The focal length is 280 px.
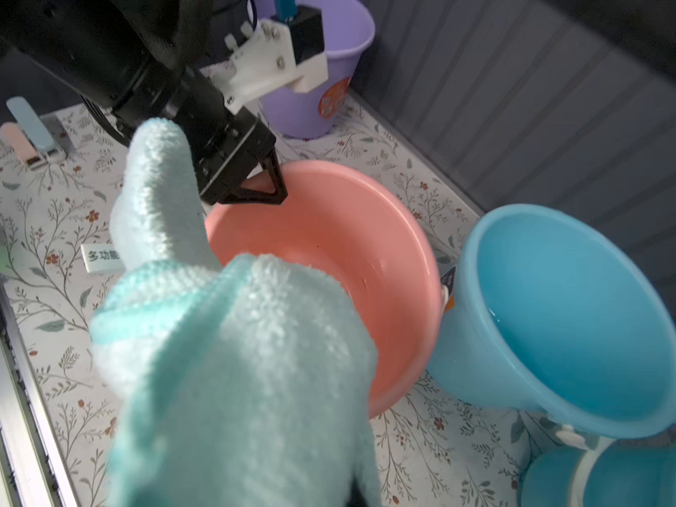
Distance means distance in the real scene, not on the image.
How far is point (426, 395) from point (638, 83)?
0.471 m

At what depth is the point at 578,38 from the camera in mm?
430

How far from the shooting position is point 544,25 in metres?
0.446

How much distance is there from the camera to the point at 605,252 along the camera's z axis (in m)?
0.371

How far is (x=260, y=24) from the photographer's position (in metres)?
0.201

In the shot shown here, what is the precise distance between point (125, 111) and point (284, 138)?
0.445 meters

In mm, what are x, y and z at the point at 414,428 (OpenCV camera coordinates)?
(99, 218, 398)

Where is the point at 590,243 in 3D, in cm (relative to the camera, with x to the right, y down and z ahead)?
(29.8, -1.1, 37.5)

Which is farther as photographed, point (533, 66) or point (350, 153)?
point (350, 153)

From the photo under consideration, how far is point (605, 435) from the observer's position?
0.854 ft

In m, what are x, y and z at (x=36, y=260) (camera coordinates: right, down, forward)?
(-0.428, 0.009, 0.357)

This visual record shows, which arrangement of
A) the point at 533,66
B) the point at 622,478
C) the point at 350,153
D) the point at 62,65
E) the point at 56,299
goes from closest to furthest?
the point at 62,65 < the point at 622,478 < the point at 56,299 < the point at 533,66 < the point at 350,153

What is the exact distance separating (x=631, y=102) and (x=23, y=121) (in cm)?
89.9

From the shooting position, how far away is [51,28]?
113 millimetres

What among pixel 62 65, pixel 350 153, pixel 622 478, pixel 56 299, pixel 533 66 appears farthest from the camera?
pixel 350 153

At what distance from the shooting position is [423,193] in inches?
23.50

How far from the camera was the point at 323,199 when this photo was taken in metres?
0.299

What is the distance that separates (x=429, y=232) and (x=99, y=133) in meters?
0.637

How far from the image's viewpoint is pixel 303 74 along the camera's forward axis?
22.2 centimetres

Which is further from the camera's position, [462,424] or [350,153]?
[350,153]

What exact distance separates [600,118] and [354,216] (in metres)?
0.409

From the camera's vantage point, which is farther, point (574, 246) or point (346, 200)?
point (574, 246)

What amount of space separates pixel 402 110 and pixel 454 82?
0.136m
